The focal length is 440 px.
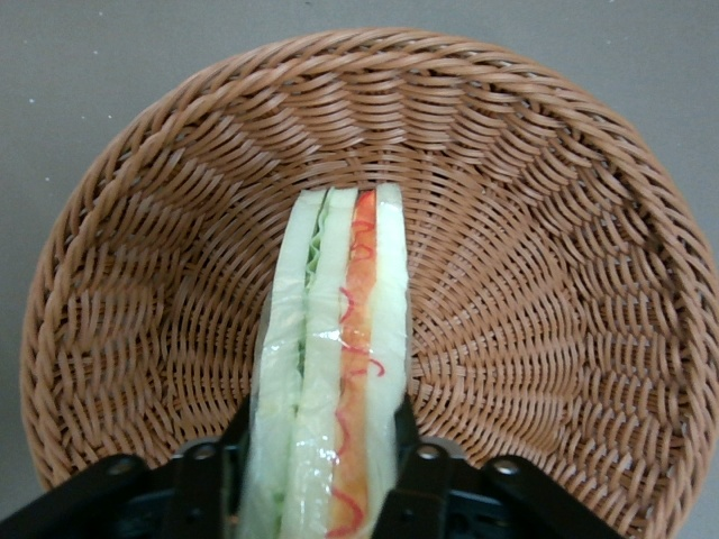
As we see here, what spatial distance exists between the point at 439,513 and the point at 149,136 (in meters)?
0.159

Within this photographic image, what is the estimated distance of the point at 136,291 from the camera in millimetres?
201

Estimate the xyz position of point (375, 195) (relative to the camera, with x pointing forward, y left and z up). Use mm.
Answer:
(178, -5, 32)

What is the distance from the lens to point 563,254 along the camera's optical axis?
0.716 ft

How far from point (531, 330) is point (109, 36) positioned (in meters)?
0.251

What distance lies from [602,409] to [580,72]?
17.3 centimetres

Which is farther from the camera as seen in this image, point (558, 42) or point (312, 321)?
point (558, 42)

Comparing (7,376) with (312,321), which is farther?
(7,376)

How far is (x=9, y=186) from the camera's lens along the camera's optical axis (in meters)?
0.215

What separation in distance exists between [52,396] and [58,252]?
6.0cm

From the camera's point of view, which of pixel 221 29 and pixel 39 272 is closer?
pixel 39 272

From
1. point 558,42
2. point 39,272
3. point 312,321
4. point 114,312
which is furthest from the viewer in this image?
point 558,42

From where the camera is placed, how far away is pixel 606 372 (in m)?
0.221

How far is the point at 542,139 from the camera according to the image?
0.597 feet

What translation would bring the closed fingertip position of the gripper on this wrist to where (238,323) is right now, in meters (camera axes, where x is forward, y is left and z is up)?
(0.054, 0.050, 0.028)

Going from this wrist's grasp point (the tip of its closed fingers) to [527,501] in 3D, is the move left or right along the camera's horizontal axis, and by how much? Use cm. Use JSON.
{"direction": "right", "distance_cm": 4.8}

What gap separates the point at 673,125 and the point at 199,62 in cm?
24.4

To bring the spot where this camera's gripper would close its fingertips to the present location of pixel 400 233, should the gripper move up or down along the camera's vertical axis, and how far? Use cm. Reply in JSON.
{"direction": "up", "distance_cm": 6.9}

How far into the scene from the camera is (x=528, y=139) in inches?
7.22

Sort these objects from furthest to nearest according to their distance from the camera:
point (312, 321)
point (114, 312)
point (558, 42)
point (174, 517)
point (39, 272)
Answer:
point (558, 42) → point (114, 312) → point (39, 272) → point (312, 321) → point (174, 517)

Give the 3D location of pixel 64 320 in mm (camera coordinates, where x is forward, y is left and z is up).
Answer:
(178, 123, -19)

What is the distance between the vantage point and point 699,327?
178 millimetres

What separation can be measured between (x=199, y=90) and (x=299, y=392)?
0.379ft

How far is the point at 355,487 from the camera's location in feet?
0.400

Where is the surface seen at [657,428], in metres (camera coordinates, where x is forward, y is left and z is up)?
(0.199, -0.136, -0.071)

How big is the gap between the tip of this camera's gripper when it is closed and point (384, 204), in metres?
0.084

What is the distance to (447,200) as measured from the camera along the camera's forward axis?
0.211m
